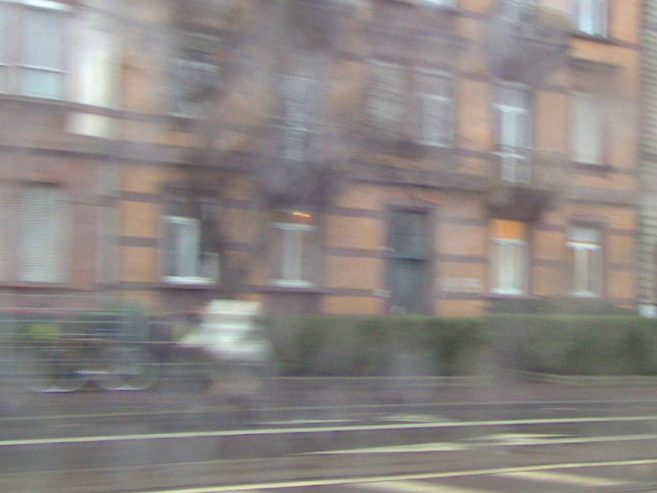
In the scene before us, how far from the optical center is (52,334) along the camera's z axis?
13.0 meters

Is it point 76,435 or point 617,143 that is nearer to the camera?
point 76,435

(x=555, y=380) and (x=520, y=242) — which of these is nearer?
(x=555, y=380)

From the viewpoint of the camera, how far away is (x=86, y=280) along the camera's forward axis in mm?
17337

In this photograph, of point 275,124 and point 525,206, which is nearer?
point 275,124

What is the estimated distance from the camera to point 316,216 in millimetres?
19495

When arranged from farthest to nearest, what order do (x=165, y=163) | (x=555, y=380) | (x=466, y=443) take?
(x=165, y=163) > (x=555, y=380) > (x=466, y=443)

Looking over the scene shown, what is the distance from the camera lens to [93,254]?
686 inches

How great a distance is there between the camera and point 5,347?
12634 mm

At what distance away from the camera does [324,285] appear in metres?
19.4

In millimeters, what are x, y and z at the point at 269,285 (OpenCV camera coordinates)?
(-1391, 922, 18907)

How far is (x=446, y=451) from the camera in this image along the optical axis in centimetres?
1450

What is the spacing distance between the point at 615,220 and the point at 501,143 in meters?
4.30

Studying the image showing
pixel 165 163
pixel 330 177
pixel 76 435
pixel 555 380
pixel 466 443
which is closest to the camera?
pixel 76 435

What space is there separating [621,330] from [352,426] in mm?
6064

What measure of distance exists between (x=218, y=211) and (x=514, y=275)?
1000 cm

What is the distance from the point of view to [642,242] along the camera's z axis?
902 inches

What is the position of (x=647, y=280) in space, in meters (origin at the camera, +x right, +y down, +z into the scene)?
(9.45, 0.96, 22.87)

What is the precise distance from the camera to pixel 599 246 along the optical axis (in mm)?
22560

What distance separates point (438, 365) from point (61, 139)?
924 cm

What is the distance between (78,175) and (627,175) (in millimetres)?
15256

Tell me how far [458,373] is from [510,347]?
291cm

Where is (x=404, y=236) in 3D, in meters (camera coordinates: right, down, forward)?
(2.17, -0.25, 22.07)
